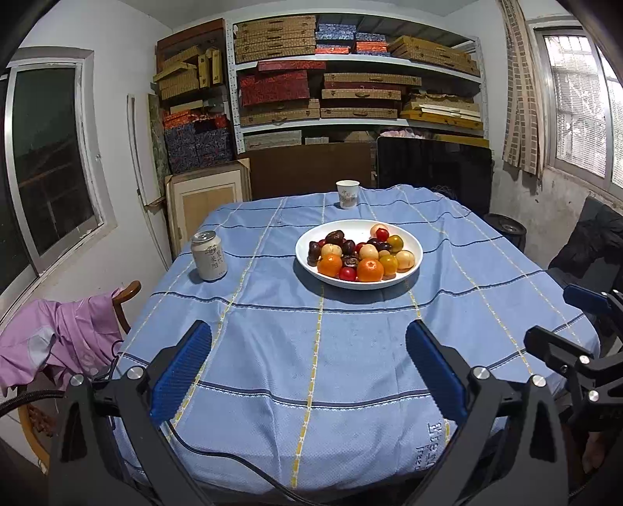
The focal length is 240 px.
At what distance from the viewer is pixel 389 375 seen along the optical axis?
25.6 centimetres

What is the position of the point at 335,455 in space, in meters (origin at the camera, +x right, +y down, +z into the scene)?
(0.026, 0.194, 0.174)

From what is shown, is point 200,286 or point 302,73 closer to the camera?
point 200,286

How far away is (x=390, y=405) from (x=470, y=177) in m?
1.822

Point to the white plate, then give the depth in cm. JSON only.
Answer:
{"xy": [416, 253], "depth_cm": 44.6}

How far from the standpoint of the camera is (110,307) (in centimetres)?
53.6

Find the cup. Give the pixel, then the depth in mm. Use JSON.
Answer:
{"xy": [347, 194], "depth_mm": 731}

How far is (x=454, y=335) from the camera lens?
29.0 cm

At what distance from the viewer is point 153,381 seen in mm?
63

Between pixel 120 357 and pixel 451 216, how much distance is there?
2.875ft

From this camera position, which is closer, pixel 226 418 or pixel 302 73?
pixel 226 418

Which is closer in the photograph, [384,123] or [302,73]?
[302,73]

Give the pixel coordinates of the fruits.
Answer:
[356,255]

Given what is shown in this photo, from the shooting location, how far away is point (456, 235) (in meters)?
0.540

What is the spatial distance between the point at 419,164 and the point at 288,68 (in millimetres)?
1052

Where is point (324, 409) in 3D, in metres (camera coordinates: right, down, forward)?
(0.018, 0.168, 0.225)

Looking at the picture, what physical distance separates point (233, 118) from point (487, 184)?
1.970 meters

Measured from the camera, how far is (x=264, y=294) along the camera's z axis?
0.416 metres

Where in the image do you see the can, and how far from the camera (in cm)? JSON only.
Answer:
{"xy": [209, 255], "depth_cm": 43.7}

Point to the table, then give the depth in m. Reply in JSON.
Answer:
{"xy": [311, 350], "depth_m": 0.306}

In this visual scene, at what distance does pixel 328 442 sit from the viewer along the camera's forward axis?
188 mm

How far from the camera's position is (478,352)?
0.250 m
